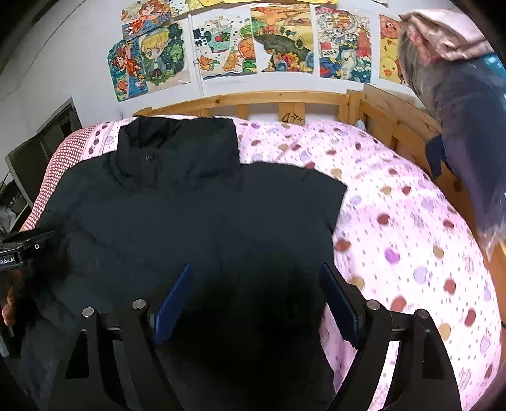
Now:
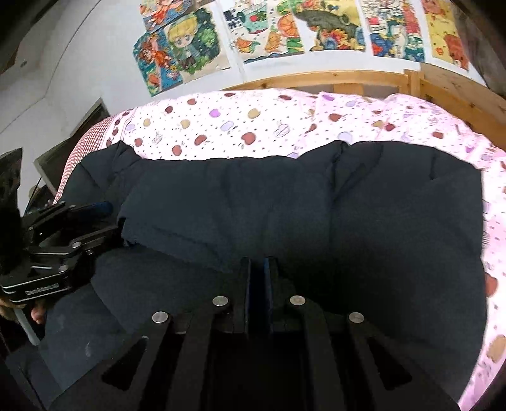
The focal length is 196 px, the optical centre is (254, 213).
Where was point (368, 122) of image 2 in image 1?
[276, 145]
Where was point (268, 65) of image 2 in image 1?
[224, 82]
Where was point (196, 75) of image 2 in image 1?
[160, 86]
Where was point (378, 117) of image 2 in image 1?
[286, 141]
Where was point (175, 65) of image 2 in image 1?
[143, 75]
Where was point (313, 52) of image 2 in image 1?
[265, 73]
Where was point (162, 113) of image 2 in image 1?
hidden
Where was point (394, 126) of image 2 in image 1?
[299, 147]
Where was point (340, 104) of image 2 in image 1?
[262, 131]
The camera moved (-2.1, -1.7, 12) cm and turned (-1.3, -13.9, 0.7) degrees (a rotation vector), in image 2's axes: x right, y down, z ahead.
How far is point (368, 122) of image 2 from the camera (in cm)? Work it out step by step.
Match in image 1: (276, 145)
Lens distortion: too large to triangulate
Estimated depth ≈ 19.5 cm
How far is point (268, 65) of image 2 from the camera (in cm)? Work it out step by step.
Match in image 1: (224, 82)
Lens distortion: too large to triangulate
Estimated depth ≈ 61.2 cm
